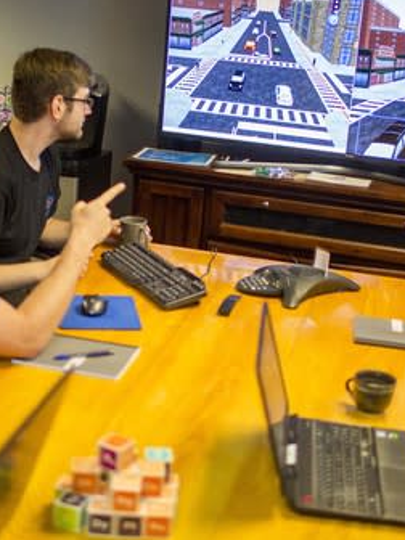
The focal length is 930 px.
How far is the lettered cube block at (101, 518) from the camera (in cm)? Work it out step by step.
Opposite edges: (99, 495), (100, 536)
Physical span: about 6.0 cm
Apparent span = sqrt((100 - 99)^2 + (536 - 495)^2) = 41 px
Depth = focal length * physical span / apparent span = 930 * 6.0 / 41 = 136.1 cm
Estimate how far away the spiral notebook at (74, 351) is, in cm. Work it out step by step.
Opposite edges: (13, 360), (121, 377)
Physical span: about 23.5 cm
Apparent span = sqrt((121 - 13)^2 + (377 - 360)^2) = 109 px
Depth = focal length * physical span / apparent span = 930 * 23.5 / 109 = 200.5 cm
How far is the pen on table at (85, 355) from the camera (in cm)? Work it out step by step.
Opposite edges: (52, 358), (113, 353)
Physical span: about 13.0 cm
Apparent span = sqrt((113 - 52)^2 + (358 - 353)^2) = 61 px
Depth = focal length * physical span / apparent span = 930 * 13.0 / 61 = 198.2 cm
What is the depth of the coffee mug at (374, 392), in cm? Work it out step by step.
Opposite edges: (345, 388), (395, 388)
Physical span: about 10.0 cm
Apparent span = 395 - 345 = 50 px
Depth = focal length * physical span / apparent span = 930 * 10.0 / 50 = 186.0 cm
